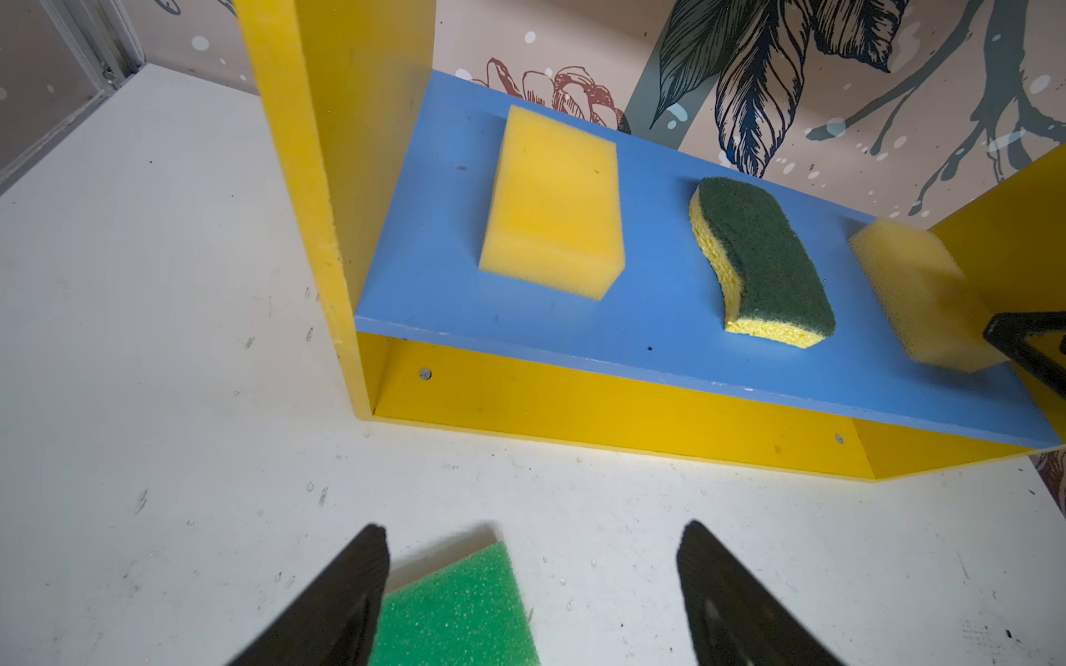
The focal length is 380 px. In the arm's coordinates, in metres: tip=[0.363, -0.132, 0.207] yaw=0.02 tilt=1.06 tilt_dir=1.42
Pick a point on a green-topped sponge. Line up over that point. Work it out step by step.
Green-topped sponge: pixel (455, 611)
Going straight down, the gripper lands at: (445, 567)
Offset right in the image ≈ 0.010 m
Offset up in the image ≈ -0.022 m
Image right, in the arm's axes = (cos(yaw), sin(yaw)) = (cos(0.02), sin(0.02)) = (1.000, 0.020)
Image up, in the arm's axes = (-sin(yaw), cos(yaw)) = (-0.020, 1.000)
Move = offset right × image right + offset up × image up = 0.010 × (1.000, 0.020) + (-0.022) × (-0.020, 1.000) = (0.010, -0.022) m
Target = tip + move = (0.363, -0.132) + (0.010, -0.022) = (0.373, -0.154) m
Distance to move = √(0.010² + (-0.022)²) = 0.024 m
Lined up to begin with (within 0.02 m)? 0.024 ≥ 0.02, so no
